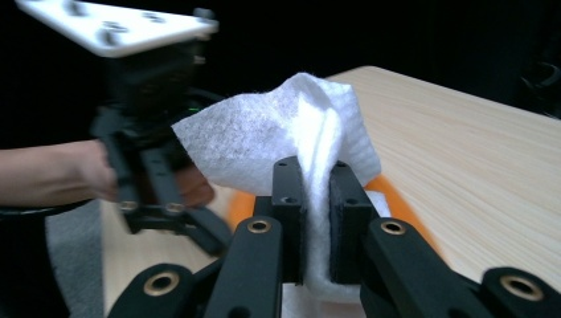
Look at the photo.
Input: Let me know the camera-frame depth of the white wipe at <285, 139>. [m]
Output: approximately 0.110 meters
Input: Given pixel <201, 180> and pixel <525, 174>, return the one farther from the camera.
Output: pixel <525, 174>
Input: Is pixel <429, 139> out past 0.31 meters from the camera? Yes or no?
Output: yes
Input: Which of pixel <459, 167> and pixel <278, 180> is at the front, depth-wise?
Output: pixel <278, 180>
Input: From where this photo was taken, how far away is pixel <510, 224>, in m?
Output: approximately 0.273 meters
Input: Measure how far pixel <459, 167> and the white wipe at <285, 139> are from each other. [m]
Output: approximately 0.323 meters
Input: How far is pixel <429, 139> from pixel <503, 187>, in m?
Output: approximately 0.112 meters
